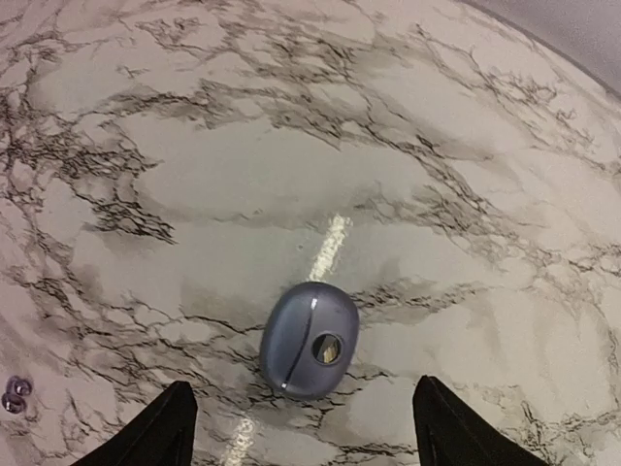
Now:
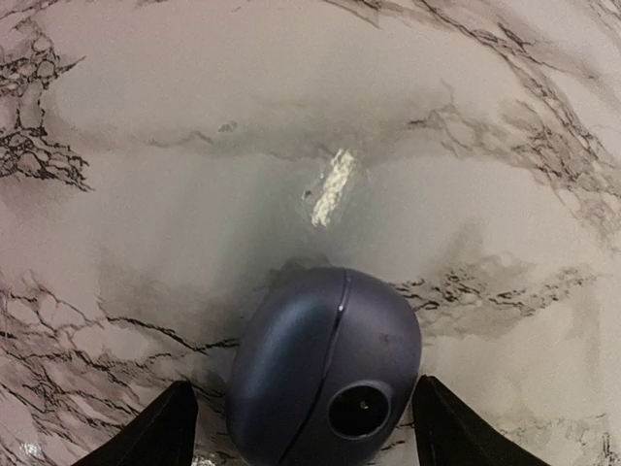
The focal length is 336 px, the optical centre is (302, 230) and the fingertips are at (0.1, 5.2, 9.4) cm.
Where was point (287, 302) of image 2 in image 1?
[291, 296]
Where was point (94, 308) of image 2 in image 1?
[176, 311]
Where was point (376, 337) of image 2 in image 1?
[333, 310]
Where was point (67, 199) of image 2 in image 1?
[159, 248]
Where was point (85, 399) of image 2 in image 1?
[163, 371]
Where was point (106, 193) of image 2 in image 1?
[185, 246]
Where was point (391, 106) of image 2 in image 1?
[345, 197]
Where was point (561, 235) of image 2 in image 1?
[455, 263]
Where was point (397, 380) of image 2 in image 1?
[345, 332]
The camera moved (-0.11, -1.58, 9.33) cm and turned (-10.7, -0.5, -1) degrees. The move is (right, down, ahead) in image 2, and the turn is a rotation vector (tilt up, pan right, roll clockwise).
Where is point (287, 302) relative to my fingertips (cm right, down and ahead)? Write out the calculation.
Match in image 1: (291, 296)
Lens distortion: small
With the camera's turn undone = (291, 296) rotated by (10.7, 0.5, 1) degrees = (294, 232)
Shift in y = 232 - 302 = -70 px
Pixels from centre = 232 - 230 = 2 px
Depth = (focal length * move down - pixels from centre * move ahead) / shift = (336 * (-1.58) - 2 * 9.33) / (-70) = (-530.88 - 18.66) / (-70) = -549.54 / (-70) = 7.9 cm
Right of the camera = (x - centre x) * depth / focal length = (287 - 302) * 7.9 / 336 = -0.4 cm
Down from the camera = (y - centre y) * depth / focal length = (302 - 230) * 7.9 / 336 = 1.7 cm
From the fingertips = (right, down, depth) - fingertips = (-0.4, 1.7, 7.9) - (0.1, 5.2, 9.4) = (-0.5, -3.5, -1.5) cm
Between the fingers? no
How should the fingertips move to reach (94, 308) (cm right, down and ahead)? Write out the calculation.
Match in image 1: (176, 311)
Lens distortion: too large to triangulate
Depth by eye: about 10.0 cm
Right of the camera: about -7.3 cm
Down from the camera: about 2.7 cm
From the fingertips = (right, down, depth) - fingertips = (-7.3, 2.7, 10.0) - (0.1, 5.2, 9.4) = (-7.4, -2.5, 0.6) cm
Between the fingers? no
